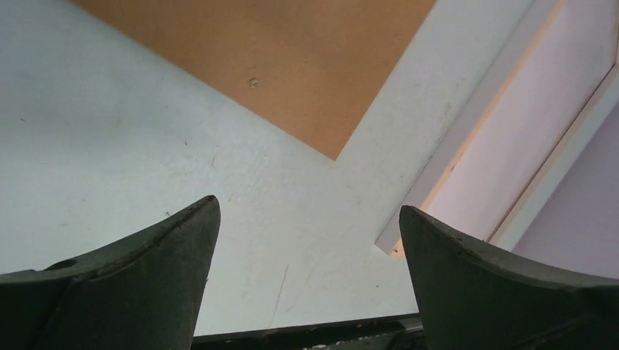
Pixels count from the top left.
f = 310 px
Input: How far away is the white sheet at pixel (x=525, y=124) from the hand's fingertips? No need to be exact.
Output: 0.42 meters
